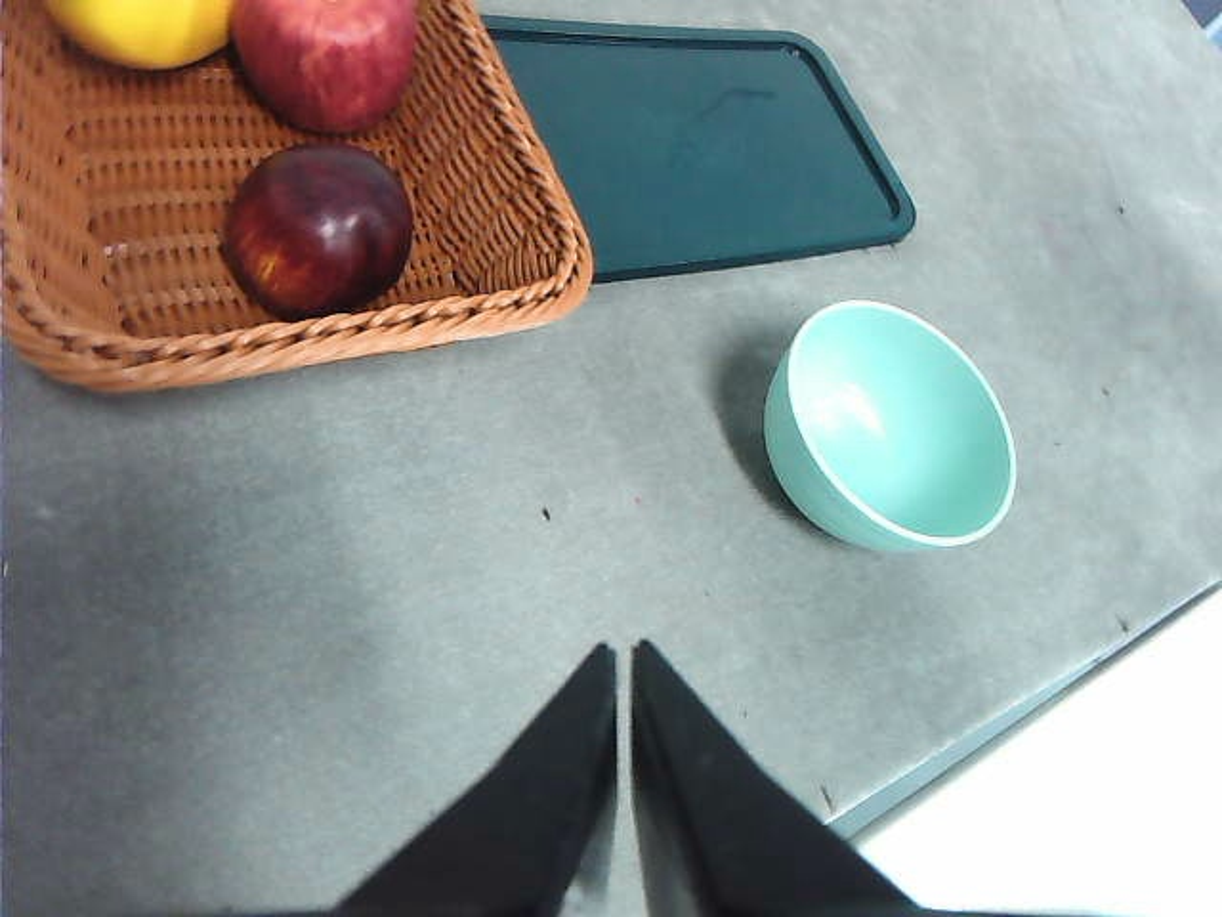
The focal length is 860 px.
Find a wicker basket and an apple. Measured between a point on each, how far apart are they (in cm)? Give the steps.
Wicker basket: pixel (501, 191), depth: about 35.7 cm
Apple: pixel (327, 58), depth: about 32.6 cm
Gap in the image plane: about 7.2 cm
Depth gap = 35.7 - 32.6 = 3.1 cm
Straight-line distance = sqrt(gap in the image plane^2 + depth gap^2) = sqrt(7.2^2 + 3.1^2) = 7.8 cm
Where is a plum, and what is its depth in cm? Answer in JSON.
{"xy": [319, 230], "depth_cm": 29.2}
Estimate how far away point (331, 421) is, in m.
0.333
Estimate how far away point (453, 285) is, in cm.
37.2
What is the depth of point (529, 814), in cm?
7.9
